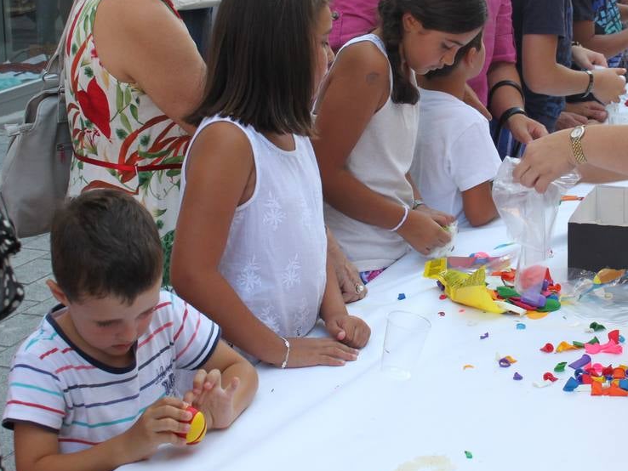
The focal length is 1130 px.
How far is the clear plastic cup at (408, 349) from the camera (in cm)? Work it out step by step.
Edge pixels: (411, 312), (398, 379)
Physical size ≈ 13.8 cm
Apparent size = √((411 − 398)² + (379 − 312)²) = 68 px
Depth = focal length × physical size ÷ apparent size = 1130 × 13.8 ÷ 68 = 229.3 cm
